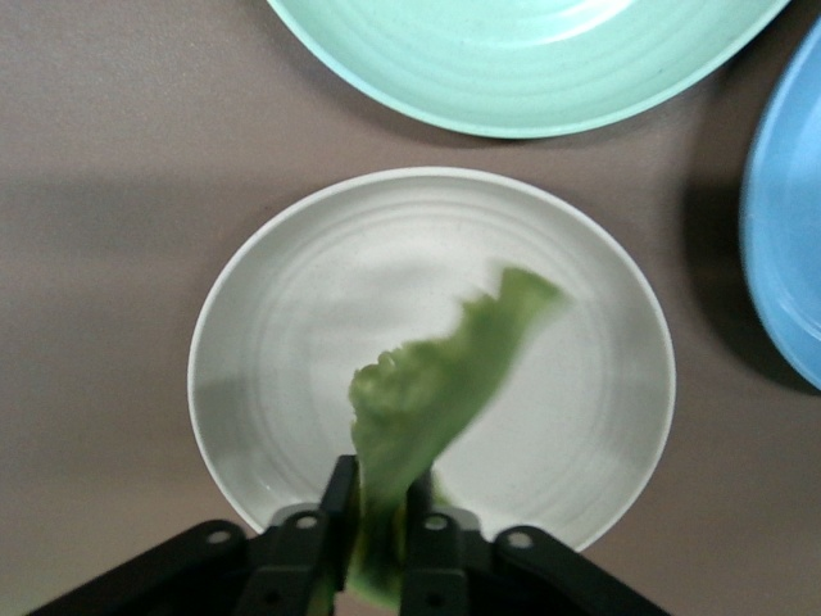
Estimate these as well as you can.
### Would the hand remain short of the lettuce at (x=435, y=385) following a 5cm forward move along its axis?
No.

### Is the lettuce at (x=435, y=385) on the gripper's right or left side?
Right.

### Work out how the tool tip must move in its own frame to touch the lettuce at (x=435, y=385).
Right: 1.8cm, up: 3.3cm, forward: 2.4cm.

